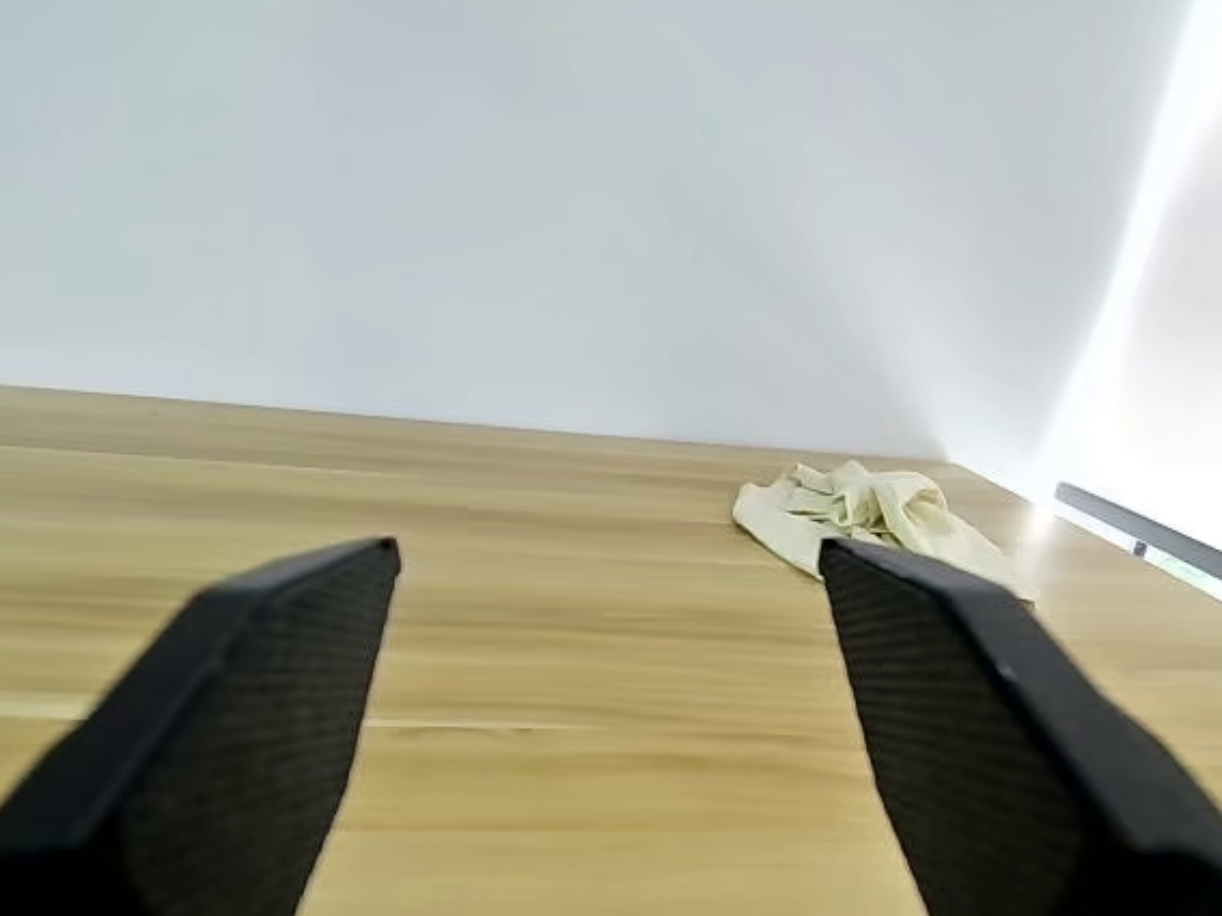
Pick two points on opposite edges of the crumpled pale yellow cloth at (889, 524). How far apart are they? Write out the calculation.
Real size ≈ 19.9 cm
Endpoints: (734, 507), (984, 535)
Size in the image = sqrt((984 - 734)^2 + (535 - 507)^2) = 252 px
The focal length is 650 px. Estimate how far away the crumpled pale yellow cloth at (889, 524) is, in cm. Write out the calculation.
Depth = focal length * real size / size in the image = 650 * 19.9 / 252 = 51.3 cm
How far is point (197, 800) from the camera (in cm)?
5.9
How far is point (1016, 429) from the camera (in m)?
0.79
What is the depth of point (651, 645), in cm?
37.3
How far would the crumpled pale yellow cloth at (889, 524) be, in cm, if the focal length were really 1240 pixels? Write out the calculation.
Depth = focal length * real size / size in the image = 1240 * 19.9 / 252 = 97.9 cm
